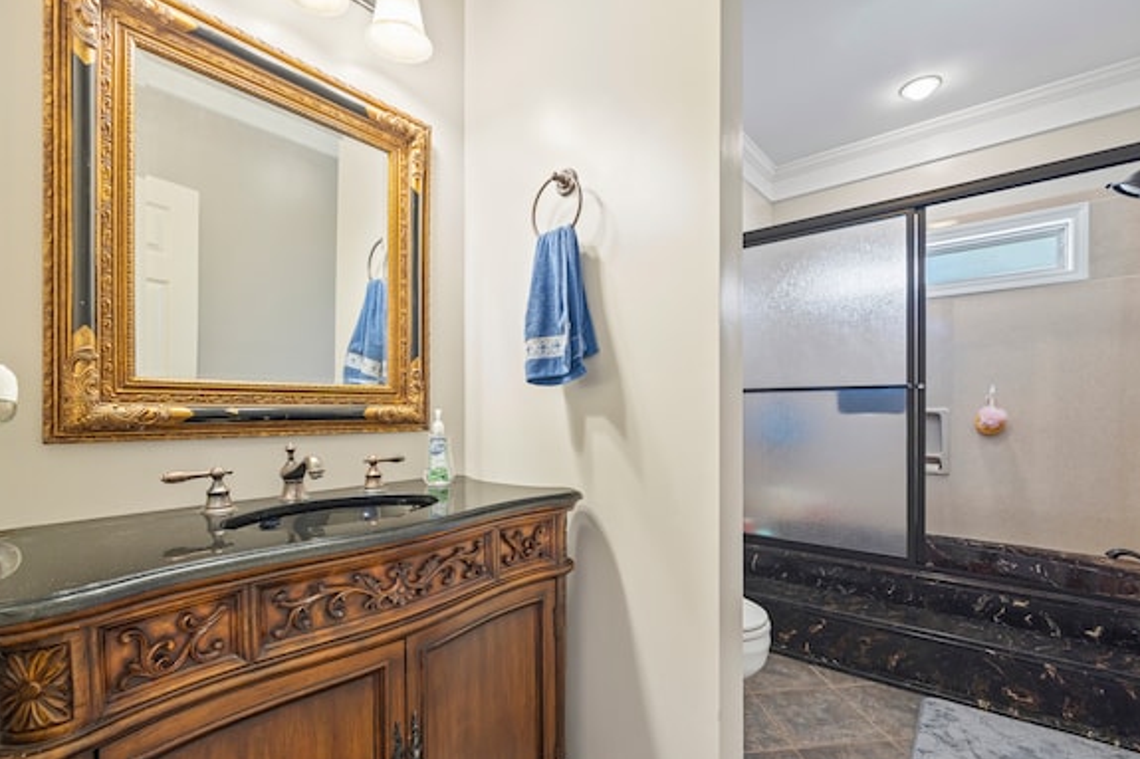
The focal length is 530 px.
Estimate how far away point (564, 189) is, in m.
1.455
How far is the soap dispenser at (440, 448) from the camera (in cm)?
146.2
